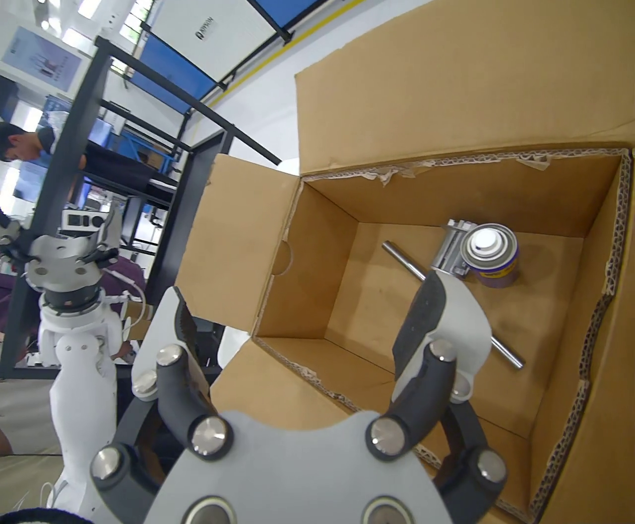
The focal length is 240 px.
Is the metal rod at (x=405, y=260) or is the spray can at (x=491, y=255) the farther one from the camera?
The metal rod
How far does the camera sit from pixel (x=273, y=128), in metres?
1.966 m
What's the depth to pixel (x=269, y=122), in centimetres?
202.2 cm
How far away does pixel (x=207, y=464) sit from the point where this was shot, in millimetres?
54 mm
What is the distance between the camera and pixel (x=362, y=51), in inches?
9.0 in
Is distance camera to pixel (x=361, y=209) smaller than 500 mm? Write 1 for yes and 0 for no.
1
